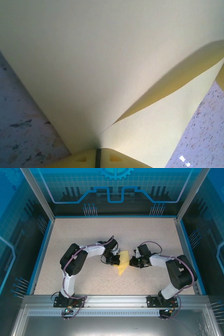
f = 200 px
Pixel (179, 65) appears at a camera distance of 100 mm.
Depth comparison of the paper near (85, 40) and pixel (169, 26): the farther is pixel (169, 26).
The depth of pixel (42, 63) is 59 mm.
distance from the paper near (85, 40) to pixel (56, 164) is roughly 46 mm
